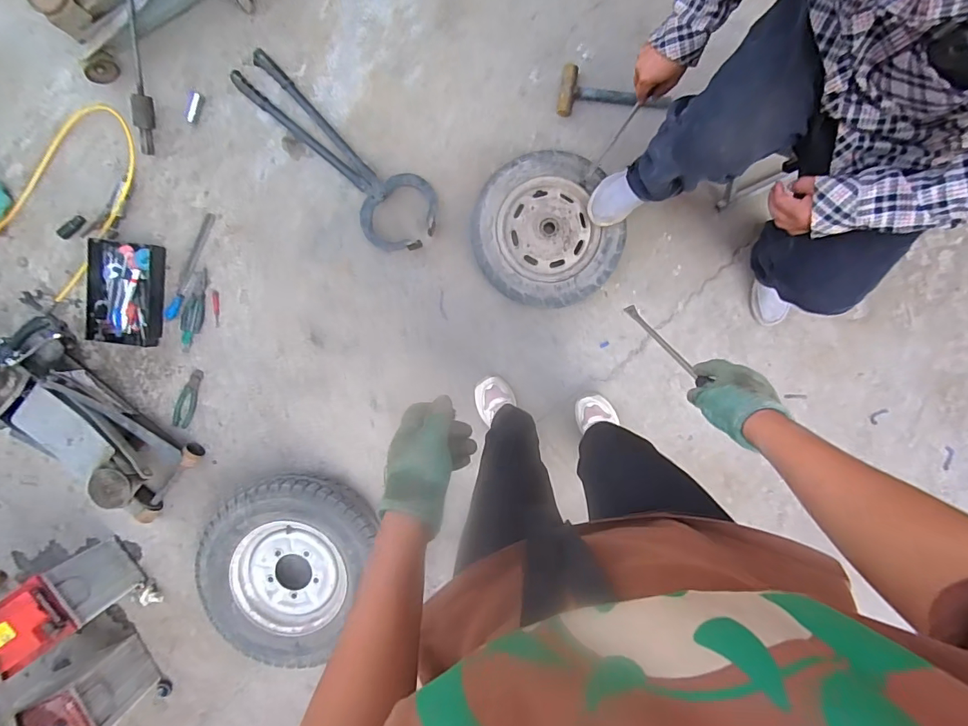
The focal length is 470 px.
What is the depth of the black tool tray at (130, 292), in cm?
133.9
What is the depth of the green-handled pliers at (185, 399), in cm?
137.4
